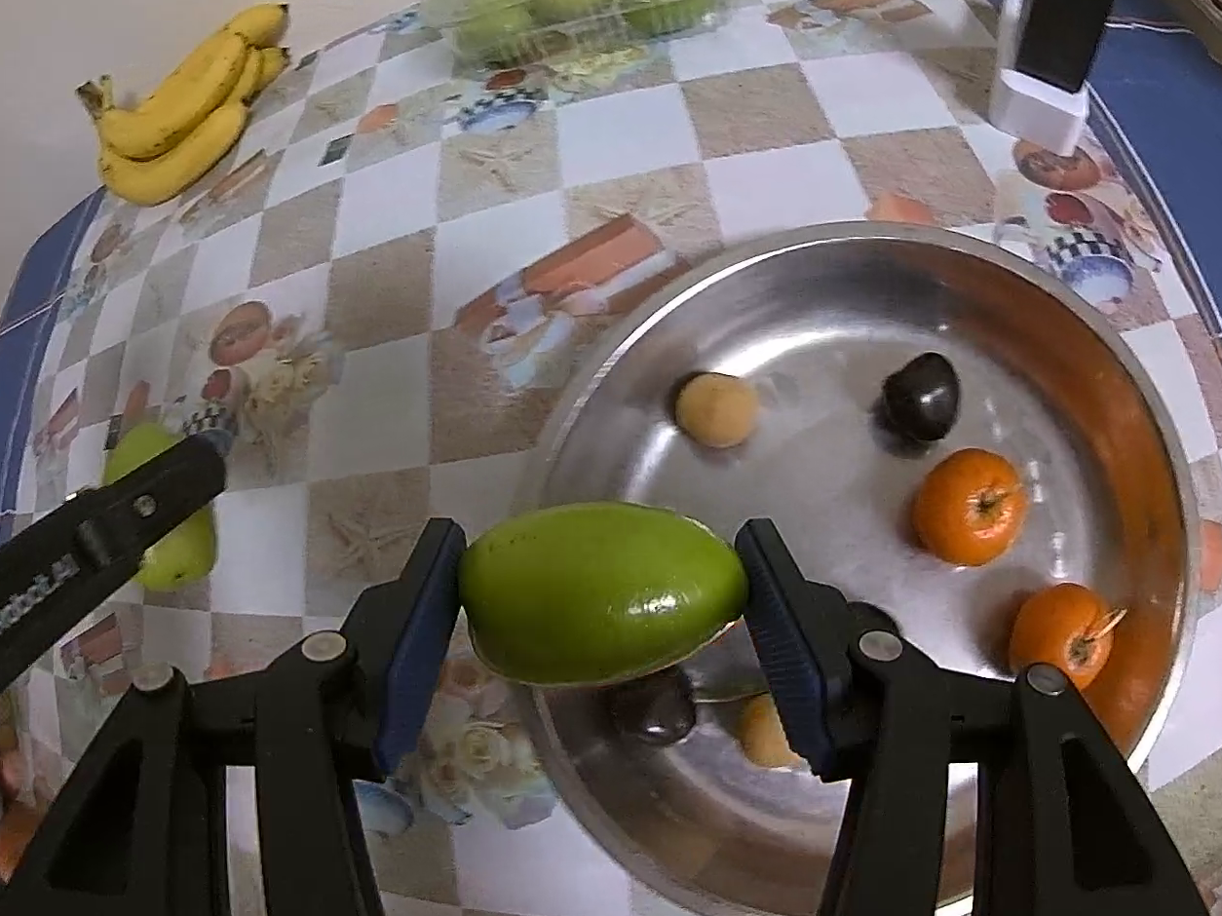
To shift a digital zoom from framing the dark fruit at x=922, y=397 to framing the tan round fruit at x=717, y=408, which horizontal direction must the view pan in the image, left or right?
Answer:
left
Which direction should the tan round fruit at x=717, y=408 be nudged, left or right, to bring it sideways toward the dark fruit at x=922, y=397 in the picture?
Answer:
right
